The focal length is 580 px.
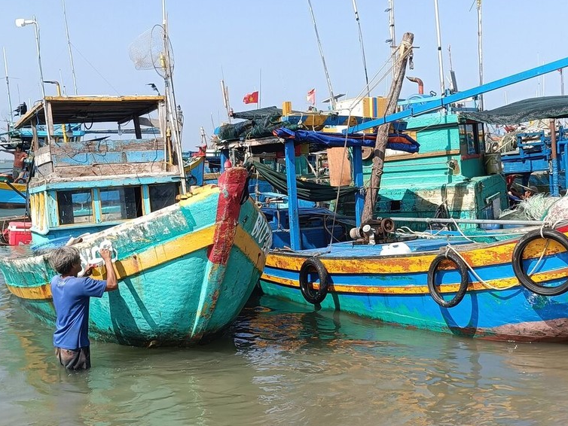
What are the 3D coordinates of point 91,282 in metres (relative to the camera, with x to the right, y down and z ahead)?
(-1.85, 0.67, 5.54)

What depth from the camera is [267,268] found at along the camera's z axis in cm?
994

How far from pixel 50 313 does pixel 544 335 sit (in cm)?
628

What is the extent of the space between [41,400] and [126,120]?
590 centimetres

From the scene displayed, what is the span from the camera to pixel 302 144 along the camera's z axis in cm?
964

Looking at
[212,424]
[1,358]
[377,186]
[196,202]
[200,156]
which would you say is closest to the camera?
[212,424]

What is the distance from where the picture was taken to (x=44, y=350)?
7537 mm

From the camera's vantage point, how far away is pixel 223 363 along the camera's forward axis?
654 cm

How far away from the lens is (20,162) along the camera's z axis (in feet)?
86.9

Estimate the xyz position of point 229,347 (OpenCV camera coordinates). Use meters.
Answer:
(-0.68, 1.67, 7.18)

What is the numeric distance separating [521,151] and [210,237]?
13818 mm

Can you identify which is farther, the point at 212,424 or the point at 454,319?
the point at 454,319

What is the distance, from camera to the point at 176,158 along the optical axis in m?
9.40

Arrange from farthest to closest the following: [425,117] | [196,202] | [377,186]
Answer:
[425,117] > [377,186] > [196,202]

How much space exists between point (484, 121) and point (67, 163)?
645 cm

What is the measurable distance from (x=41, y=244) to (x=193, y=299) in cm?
347

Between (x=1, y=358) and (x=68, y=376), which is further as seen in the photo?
(x=1, y=358)

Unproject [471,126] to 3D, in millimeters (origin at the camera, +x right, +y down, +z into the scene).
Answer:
(3698, -1704, 11403)

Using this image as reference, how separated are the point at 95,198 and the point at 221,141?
108 inches

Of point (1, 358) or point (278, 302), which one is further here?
point (278, 302)

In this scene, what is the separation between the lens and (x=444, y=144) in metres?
11.1

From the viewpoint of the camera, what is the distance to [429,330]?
7384mm

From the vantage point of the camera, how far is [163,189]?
8.73 metres
